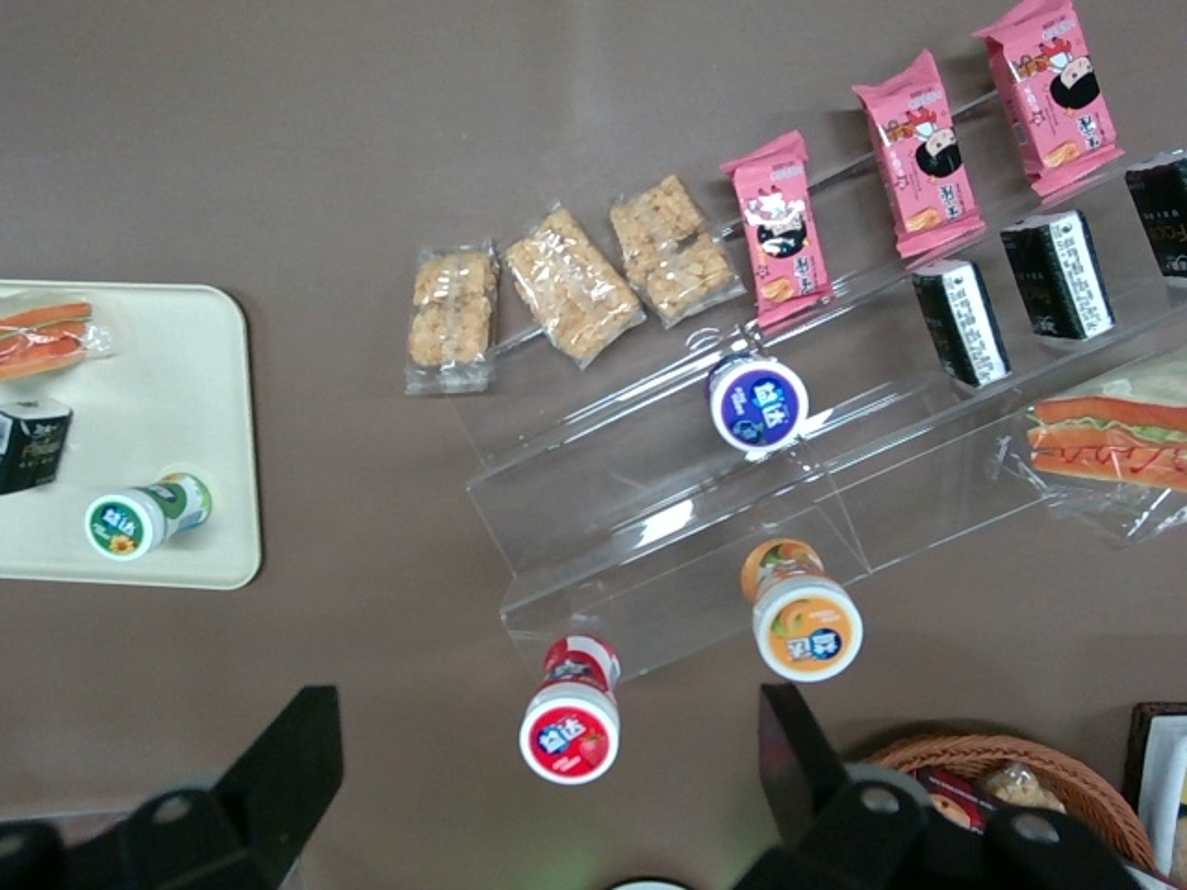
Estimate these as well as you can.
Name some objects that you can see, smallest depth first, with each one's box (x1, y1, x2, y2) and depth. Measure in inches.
1. wrapped sandwich: [1027, 349, 1187, 491], 14.4 in
2. orange-label white bottle: [740, 538, 864, 682], 14.8 in
3. blue-label white bottle: [707, 354, 809, 454], 16.2 in
4. pink snack package: [976, 0, 1124, 197], 18.2 in
5. pink snack package: [853, 50, 985, 258], 18.6 in
6. pink snack package: [721, 132, 833, 330], 19.6 in
7. green-label white bottle: [85, 473, 211, 562], 21.2 in
8. brown wicker basket: [870, 734, 1155, 871], 23.5 in
9. clear plastic display stand: [453, 95, 1187, 679], 23.8 in
10. white tray: [0, 280, 262, 590], 23.9 in

